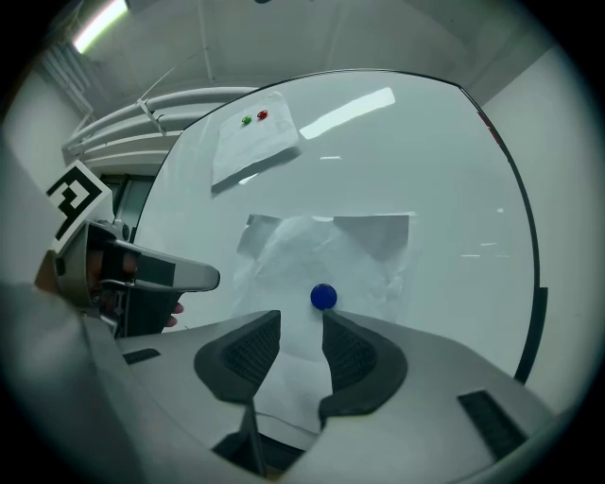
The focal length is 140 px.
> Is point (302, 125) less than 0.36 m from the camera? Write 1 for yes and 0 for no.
1
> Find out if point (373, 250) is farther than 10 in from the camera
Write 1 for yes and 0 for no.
0
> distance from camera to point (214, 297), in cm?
Approximately 20.0 cm.
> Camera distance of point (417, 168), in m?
Close to 0.157 m.
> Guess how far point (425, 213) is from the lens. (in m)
It's about 0.143 m away.
